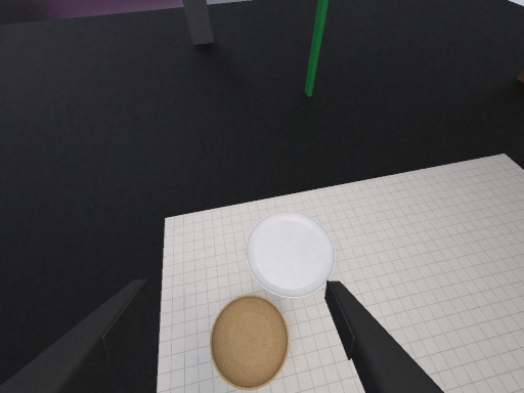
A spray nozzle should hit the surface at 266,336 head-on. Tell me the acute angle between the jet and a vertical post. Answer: about 0°
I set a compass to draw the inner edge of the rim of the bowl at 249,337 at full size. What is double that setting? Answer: about 5.0 inches
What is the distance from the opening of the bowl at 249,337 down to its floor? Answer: about 1.2 inches
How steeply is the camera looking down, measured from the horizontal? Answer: about 56°
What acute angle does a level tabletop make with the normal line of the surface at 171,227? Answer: about 90°
